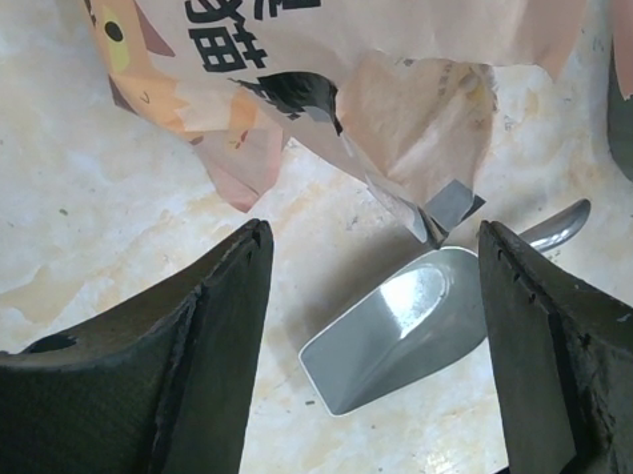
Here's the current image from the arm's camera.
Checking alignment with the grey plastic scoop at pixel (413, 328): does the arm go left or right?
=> Right for the grey plastic scoop at pixel (413, 328).
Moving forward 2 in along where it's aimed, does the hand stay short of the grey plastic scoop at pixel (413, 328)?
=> yes
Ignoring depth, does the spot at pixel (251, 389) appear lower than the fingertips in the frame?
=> Yes.
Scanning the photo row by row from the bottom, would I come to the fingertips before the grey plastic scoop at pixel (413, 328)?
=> No.
